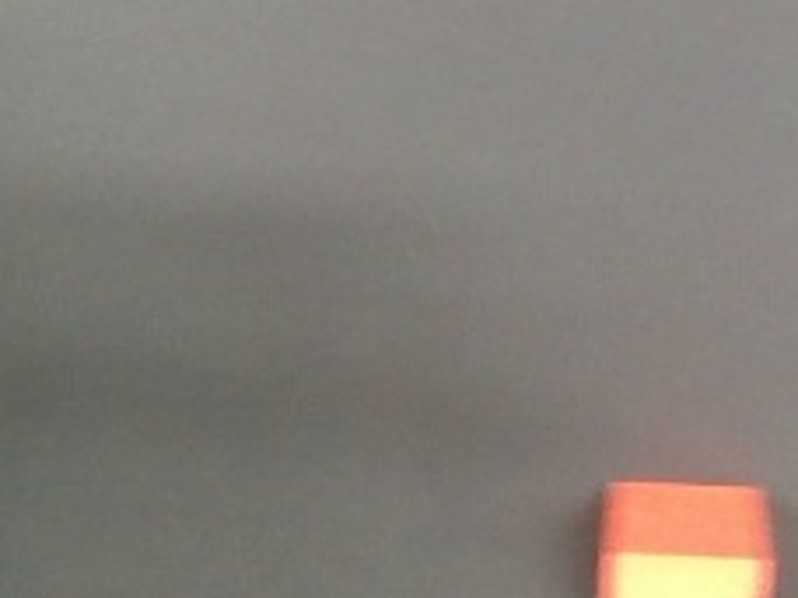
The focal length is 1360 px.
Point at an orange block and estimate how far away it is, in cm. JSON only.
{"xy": [687, 564], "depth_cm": 53.7}
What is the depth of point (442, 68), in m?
0.551
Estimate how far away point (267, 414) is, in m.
0.598
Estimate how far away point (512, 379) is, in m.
0.581
